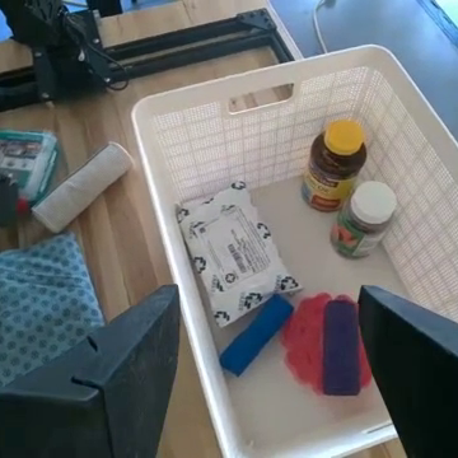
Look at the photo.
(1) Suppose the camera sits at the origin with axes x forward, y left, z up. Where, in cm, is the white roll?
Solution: (59.6, 23.3, 4.9)
